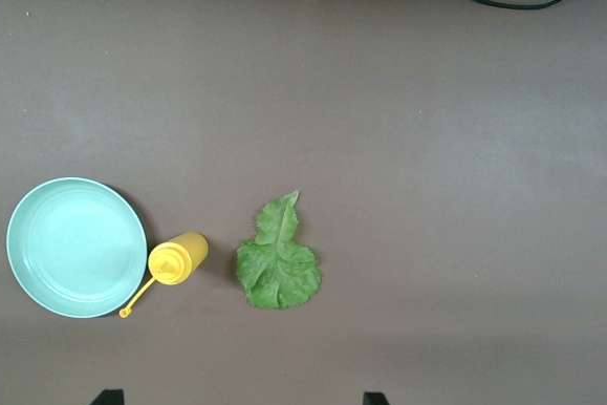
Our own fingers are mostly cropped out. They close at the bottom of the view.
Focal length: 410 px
The gap from the gripper tips to the yellow squeeze bottle is around 11.5 inches.
To line up with the leaf, the gripper must shift right.
The gripper's remaining advance to be level with the leaf is 16.3 inches.
